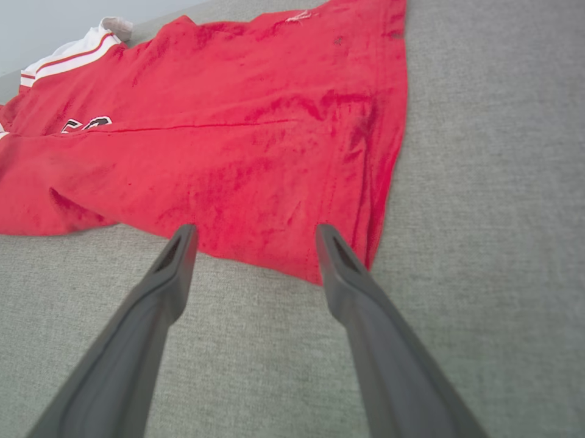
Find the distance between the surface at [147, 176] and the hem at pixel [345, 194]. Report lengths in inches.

4.7 in.

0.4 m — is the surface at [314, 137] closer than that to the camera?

Yes.

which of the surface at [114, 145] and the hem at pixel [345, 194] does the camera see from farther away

The surface at [114, 145].

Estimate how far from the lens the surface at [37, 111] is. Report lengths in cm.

26.9 cm.

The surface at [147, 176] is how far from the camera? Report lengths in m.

0.175 m.

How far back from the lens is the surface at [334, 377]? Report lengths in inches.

5.1 in.

